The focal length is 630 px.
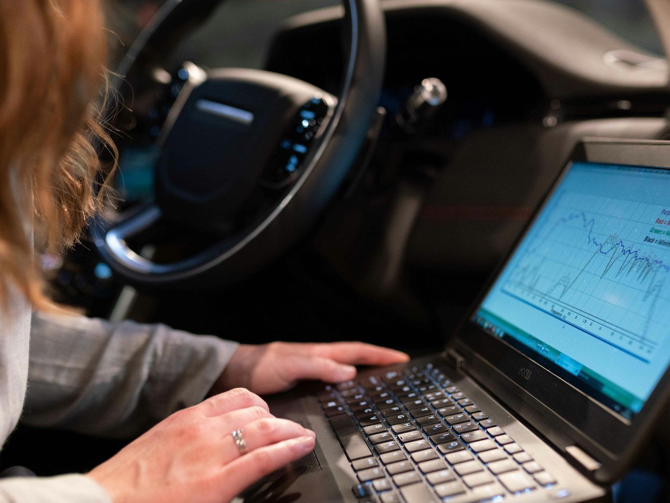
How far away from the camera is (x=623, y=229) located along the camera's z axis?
1.63 ft

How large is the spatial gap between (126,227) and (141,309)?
176 millimetres

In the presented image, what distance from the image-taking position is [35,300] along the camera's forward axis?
0.39 metres

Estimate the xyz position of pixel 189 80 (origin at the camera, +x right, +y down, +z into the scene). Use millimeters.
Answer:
(-235, -278, 1063)

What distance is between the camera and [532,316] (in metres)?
0.56

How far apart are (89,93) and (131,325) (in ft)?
1.14

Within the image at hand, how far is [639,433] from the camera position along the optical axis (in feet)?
1.26

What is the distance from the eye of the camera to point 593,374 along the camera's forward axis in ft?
1.49

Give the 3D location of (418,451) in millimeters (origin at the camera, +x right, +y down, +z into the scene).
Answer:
(60, 145, 452)

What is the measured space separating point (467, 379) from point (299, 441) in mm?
216

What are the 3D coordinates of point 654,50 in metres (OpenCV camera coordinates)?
(1.14, -0.72, 2.19)

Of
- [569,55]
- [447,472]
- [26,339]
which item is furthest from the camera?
[569,55]

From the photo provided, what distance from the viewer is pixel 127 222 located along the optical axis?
100cm

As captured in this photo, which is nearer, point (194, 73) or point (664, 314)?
point (664, 314)

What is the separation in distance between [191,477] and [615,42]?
102cm

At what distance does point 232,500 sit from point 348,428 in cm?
13

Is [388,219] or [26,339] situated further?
[388,219]

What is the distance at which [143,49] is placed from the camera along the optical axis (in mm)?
1039

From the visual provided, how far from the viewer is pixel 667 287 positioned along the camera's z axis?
1.40ft

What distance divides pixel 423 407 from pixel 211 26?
7.86ft

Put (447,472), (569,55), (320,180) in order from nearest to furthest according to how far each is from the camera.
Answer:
(447,472) < (320,180) < (569,55)

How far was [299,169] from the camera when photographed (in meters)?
0.77
